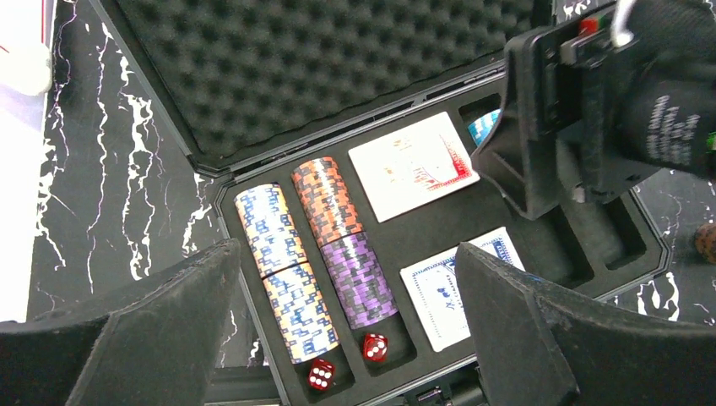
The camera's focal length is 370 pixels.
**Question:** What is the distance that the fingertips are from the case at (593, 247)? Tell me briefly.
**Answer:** roughly 24.4 centimetres

